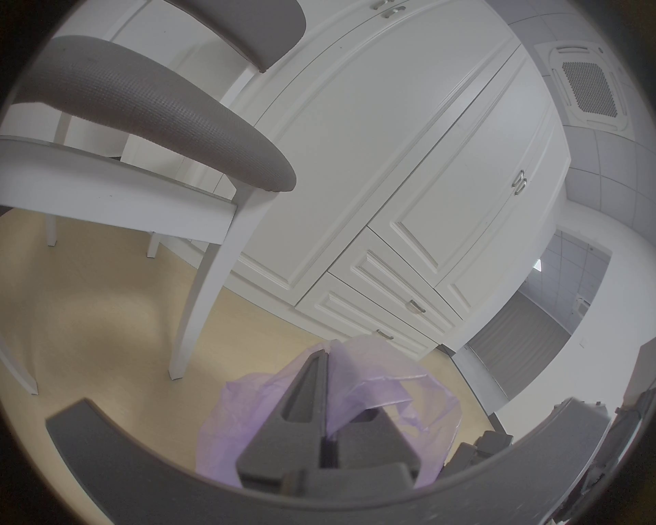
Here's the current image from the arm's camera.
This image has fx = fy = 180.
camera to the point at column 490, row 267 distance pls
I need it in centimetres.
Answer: 62.9 cm
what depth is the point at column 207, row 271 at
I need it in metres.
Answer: 0.160 m
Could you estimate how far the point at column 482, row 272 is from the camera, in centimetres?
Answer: 63.4 cm
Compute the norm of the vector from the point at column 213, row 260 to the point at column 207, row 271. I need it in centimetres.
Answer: 1.6 cm
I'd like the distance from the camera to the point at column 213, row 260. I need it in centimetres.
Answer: 15.6 cm
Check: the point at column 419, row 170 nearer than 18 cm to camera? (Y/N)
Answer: N
